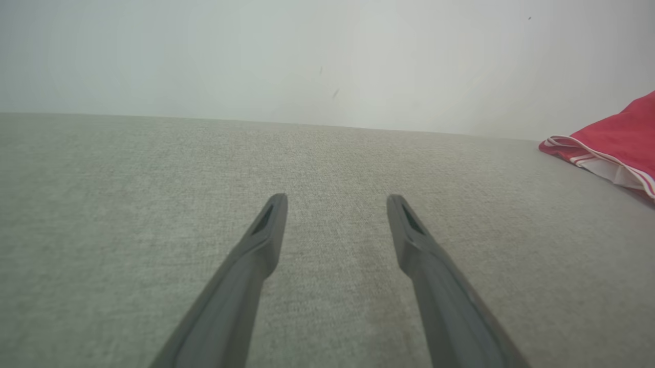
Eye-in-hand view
Q1. What's the camera's distance to point (134, 268)?
a: 15.7 cm
b: 9.3 cm
c: 26.5 cm
A1. b

Q2. depth of point (199, 258)
a: 10.2 cm
b: 30.2 cm
c: 17.5 cm
d: 52.1 cm
A2. a

Q3. Need to know the nearer one: point (574, 224) or point (226, 96).
a: point (226, 96)
b: point (574, 224)
A3. b

Q4. How far into the scene is point (379, 40), counting from the camera?
a: 140.7 cm
b: 23.8 cm
c: 77.8 cm
d: 43.0 cm
A4. d

